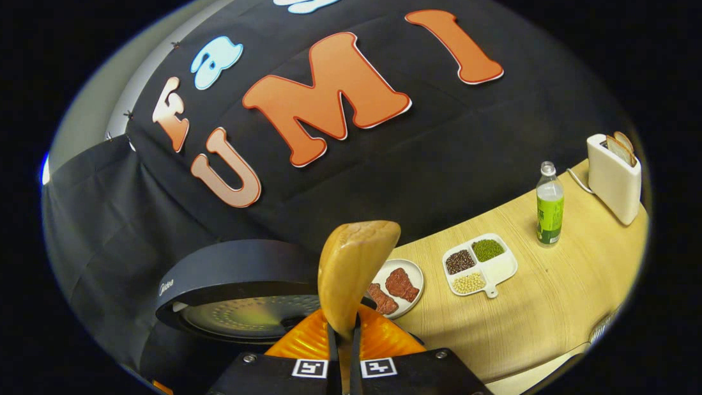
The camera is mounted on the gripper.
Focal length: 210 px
From the camera's viewpoint, the closer of the surface at (264, 324) and the surface at (232, 96) is the surface at (264, 324).
The camera is separated from the surface at (376, 70) by 41.2cm.
In camera coordinates, the surface at (317, 153) has a depth of 55.3cm.
The surface at (259, 330) appears at a camera distance of 20.2cm.
